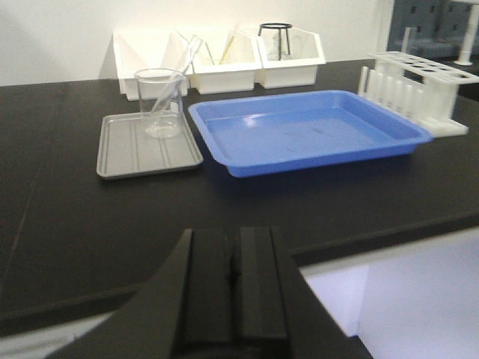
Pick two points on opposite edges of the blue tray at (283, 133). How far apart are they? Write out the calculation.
True size ~ 32.5 cm
Edges: (205, 141), (408, 121)
Size in the image = sqrt((408 - 205)**2 + (141 - 121)**2) = 204 px
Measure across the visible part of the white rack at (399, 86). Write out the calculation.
True size ~ 18.3 cm
Edges: (361, 74), (454, 105)
Size in the image = sqrt((454 - 361)**2 + (105 - 74)**2) = 98 px
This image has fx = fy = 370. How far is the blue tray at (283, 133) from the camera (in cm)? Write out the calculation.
Depth = focal length * true size / size in the image = 370 * 32.5 / 204 = 58.9 cm
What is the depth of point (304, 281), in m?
0.090
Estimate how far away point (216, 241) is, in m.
0.106
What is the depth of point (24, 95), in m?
0.838
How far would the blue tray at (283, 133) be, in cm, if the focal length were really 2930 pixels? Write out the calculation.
Depth = focal length * true size / size in the image = 2930 * 32.5 / 204 = 466.8 cm
